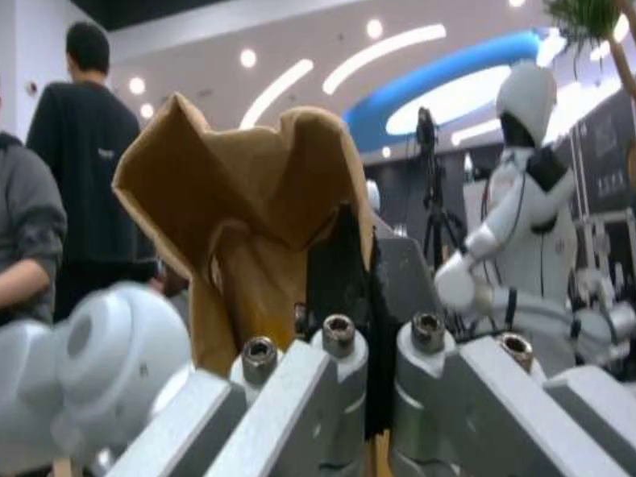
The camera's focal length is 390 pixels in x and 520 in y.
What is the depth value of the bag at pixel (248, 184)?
Maybe 15.2 centimeters.
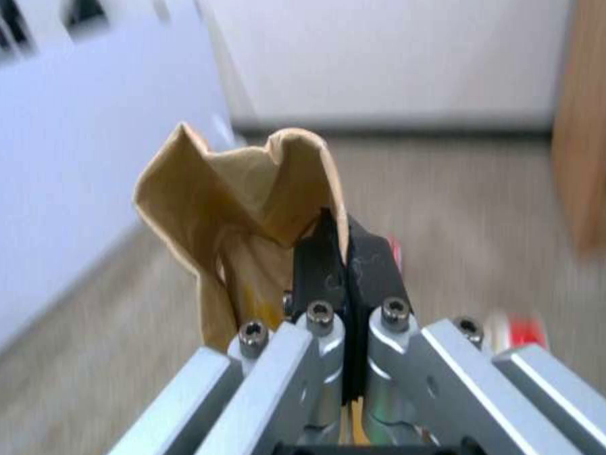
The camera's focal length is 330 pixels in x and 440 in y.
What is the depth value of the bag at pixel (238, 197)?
Maybe 15.5 centimeters.
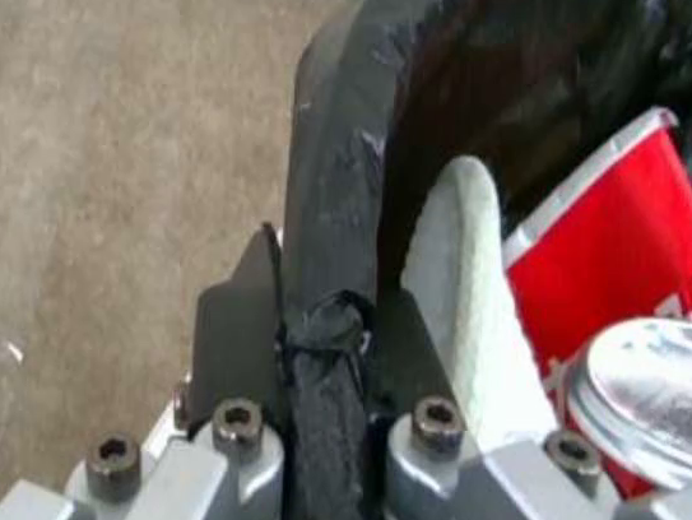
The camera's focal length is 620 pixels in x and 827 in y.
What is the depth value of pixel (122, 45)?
Maybe 71.3 centimeters.
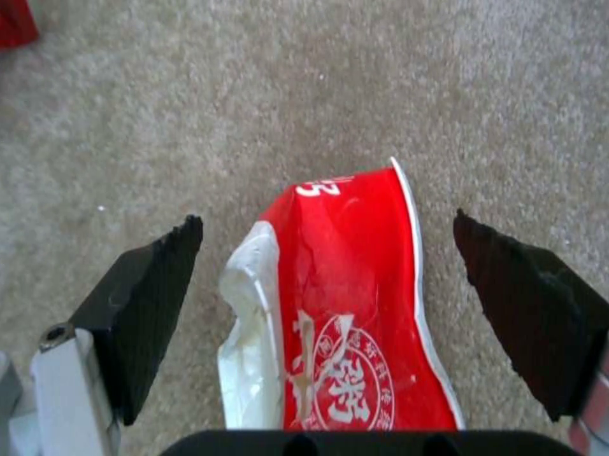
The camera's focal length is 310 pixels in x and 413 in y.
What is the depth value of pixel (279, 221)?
Maybe 12.6 centimeters.
